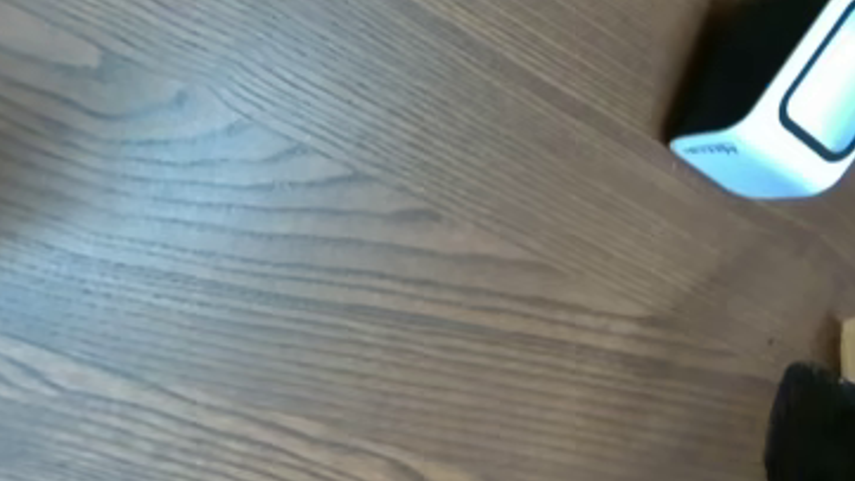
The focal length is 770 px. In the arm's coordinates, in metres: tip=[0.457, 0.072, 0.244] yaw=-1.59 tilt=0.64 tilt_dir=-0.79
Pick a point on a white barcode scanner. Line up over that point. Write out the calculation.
White barcode scanner: pixel (813, 55)
Where the gripper would land: (69, 204)
Offset right in the image: about 0.368 m
Offset up in the image: about 0.075 m
Image right, in the arm's axes = (cos(yaw), sin(yaw)) = (cos(-1.59), sin(-1.59)) = (-0.019, -1.000)
Image up, in the arm's axes = (-sin(yaw), cos(yaw)) = (1.000, -0.019)
Move = offset right * image right + offset up * image up = 0.368 * (-0.019, -1.000) + 0.075 * (1.000, -0.019) = (0.068, -0.369) m
Target = tip + move = (0.457, 0.072) + (0.068, -0.369) = (0.525, -0.297) m
Length of the move = sqrt(0.068^2 + (-0.369)^2) = 0.375 m
Lined up before the move (within 0.02 m)? 0.375 >= 0.02, so no
